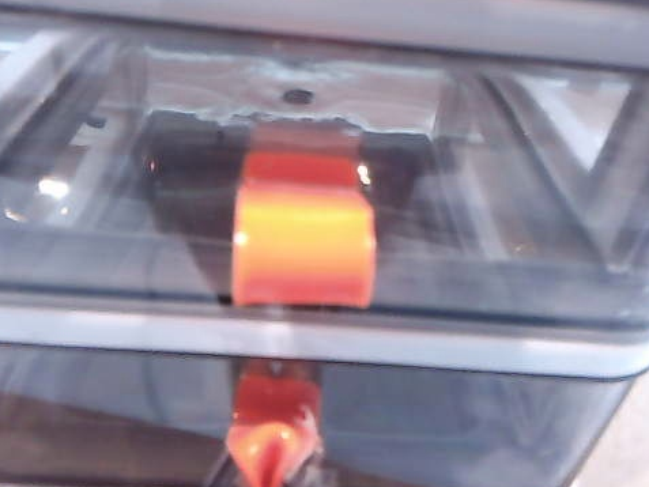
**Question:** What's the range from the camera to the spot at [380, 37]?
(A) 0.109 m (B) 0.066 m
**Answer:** B

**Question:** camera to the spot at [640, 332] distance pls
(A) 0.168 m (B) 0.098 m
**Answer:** B

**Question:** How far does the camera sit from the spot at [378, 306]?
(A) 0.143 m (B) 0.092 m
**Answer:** B

